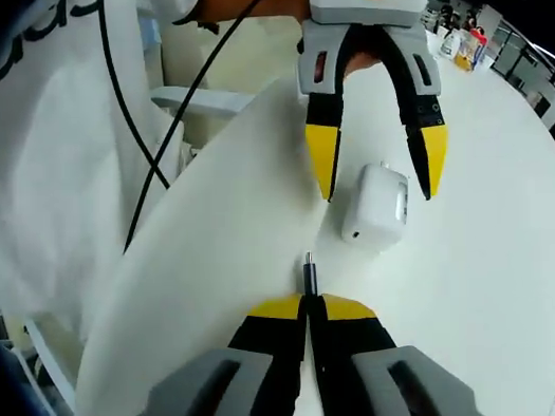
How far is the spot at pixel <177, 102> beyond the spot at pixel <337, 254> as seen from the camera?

23.3 cm

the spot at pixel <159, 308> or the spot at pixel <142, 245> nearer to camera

the spot at pixel <159, 308>

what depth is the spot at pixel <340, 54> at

12.3 cm

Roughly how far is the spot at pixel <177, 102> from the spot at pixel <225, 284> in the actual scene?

39.4 cm

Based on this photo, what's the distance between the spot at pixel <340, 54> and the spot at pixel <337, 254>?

14.2 cm

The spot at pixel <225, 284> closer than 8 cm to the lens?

nope

